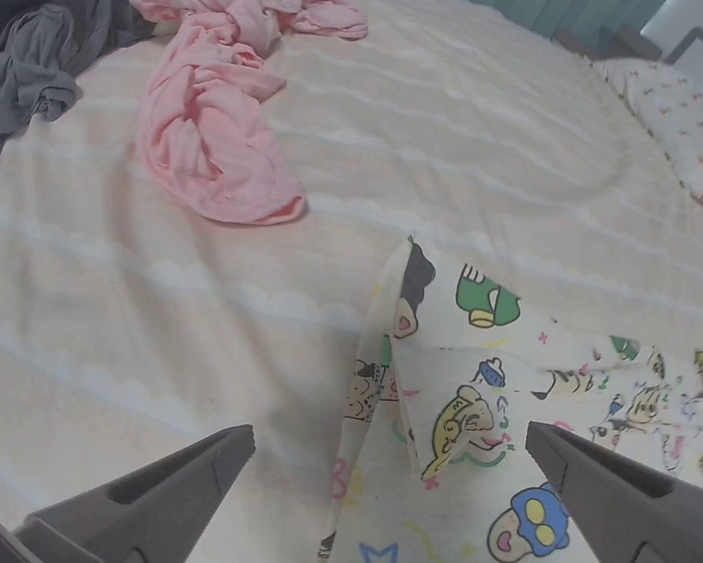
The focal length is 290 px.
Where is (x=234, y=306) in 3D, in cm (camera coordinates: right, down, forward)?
(-6.6, 1.4, 16.1)

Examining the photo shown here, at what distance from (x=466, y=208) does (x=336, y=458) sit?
0.198 m

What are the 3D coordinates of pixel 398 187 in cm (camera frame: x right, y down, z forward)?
(3.5, -7.2, 21.7)

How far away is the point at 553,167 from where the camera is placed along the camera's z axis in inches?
11.08

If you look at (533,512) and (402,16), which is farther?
(402,16)

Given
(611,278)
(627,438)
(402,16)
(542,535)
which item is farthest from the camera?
(402,16)

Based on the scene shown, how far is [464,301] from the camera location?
0.165 m

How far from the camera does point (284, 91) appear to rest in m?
0.254

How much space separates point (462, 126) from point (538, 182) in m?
0.101

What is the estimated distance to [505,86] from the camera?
366 mm

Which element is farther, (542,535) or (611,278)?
(611,278)

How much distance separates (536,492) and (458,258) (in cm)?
15.6

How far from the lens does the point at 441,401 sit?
0.128 m

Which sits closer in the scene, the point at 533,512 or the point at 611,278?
the point at 533,512

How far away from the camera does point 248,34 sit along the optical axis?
0.240 meters

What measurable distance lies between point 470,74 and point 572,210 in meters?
0.262

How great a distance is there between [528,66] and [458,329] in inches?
25.49

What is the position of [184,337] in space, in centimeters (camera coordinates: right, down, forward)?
(-9.1, 3.0, 14.8)

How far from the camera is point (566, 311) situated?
0.197m

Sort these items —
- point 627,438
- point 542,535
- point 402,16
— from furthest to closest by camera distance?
point 402,16 → point 627,438 → point 542,535

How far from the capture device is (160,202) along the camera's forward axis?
18.1cm

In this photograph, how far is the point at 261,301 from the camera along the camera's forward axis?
166 mm

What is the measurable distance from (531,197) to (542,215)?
0.071 ft
